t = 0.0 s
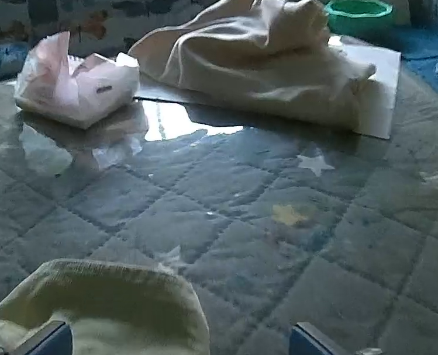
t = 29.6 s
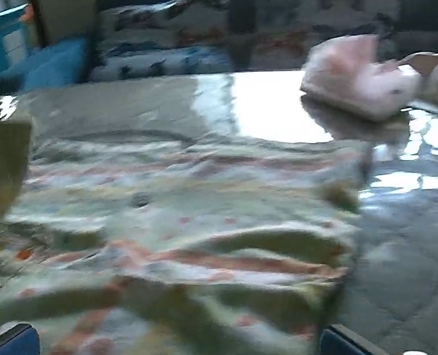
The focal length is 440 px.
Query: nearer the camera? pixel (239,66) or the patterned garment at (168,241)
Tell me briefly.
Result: The patterned garment at (168,241) is the nearer one.
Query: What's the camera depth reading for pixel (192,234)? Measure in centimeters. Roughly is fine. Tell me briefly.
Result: Depth: 30 centimeters.
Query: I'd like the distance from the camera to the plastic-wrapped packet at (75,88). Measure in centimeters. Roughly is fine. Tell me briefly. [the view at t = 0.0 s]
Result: 36 centimeters.
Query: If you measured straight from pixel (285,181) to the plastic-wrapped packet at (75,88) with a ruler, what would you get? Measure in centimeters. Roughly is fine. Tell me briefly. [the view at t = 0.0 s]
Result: They're about 20 centimeters apart.
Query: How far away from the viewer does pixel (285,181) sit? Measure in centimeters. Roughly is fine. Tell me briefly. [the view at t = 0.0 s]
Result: About 29 centimeters.
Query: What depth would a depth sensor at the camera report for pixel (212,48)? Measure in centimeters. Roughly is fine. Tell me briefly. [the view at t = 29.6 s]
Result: Roughly 180 centimeters from the viewpoint.
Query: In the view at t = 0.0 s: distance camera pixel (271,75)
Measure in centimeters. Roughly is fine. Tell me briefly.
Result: Approximately 38 centimeters.
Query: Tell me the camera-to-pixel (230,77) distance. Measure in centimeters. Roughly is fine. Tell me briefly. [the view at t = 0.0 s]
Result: 38 centimeters.
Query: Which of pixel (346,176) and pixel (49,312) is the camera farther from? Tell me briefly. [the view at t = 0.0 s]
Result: Pixel (346,176), by depth.
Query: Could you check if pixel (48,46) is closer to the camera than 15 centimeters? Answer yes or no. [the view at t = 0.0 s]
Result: no
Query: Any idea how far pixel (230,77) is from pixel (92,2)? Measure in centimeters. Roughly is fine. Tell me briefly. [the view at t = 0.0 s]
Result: 145 centimeters or so.
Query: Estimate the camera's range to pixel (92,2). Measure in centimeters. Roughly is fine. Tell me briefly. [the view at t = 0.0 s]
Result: Roughly 159 centimeters.
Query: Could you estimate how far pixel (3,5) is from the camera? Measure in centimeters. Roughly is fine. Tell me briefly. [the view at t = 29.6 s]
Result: It's roughly 362 centimeters from the lens.
